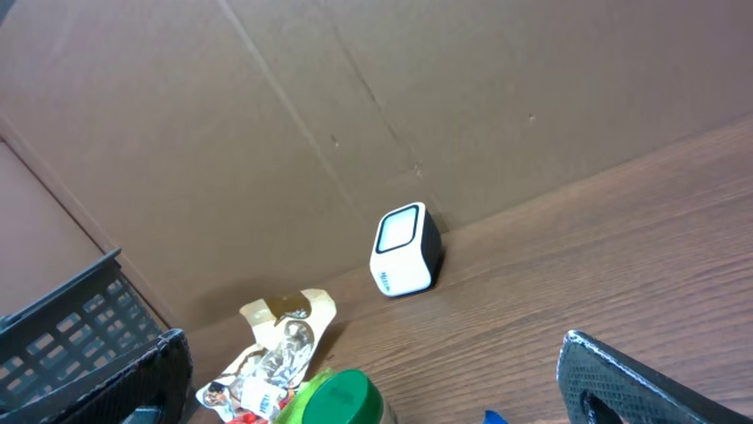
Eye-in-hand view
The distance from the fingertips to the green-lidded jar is 245 millimetres.
